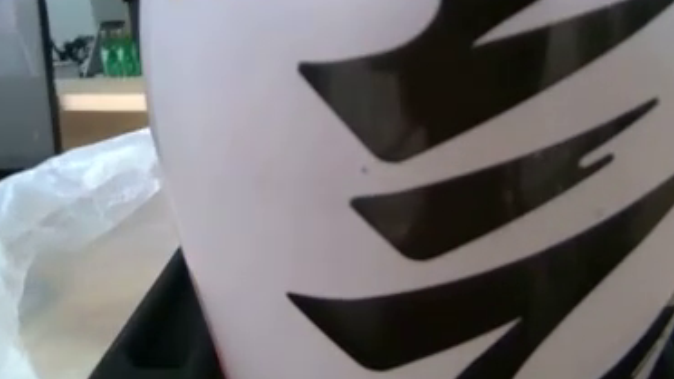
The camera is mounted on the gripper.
Query: Give me the direct distance from point x=267, y=174 to point x=0, y=301.
A) 20 centimeters
B) 91 centimeters
C) 43 centimeters
D) 10 centimeters
Result: C) 43 centimeters
Query: Which of these two is further from the camera: point x=64, y=265, point x=180, y=46?
A) point x=180, y=46
B) point x=64, y=265
Result: B) point x=64, y=265
Query: At what distance from the camera does point x=267, y=174 appear?
A) 4 centimeters
B) 6 centimeters
C) 2 centimeters
Result: B) 6 centimeters
Query: Distance from camera: which is greater, point x=20, y=376 or point x=546, y=222?
A) point x=20, y=376
B) point x=546, y=222
Result: A) point x=20, y=376
